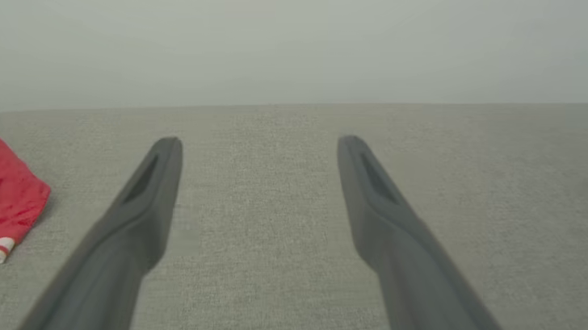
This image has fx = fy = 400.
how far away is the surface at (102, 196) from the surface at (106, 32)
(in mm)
approximately 368 mm

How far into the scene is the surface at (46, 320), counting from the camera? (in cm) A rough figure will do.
approximately 6 cm

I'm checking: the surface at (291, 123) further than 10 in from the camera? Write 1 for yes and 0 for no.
1

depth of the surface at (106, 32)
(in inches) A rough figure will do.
approximately 22 in

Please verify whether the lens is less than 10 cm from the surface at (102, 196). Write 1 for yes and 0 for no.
0

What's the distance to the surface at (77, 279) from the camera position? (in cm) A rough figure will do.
approximately 7 cm

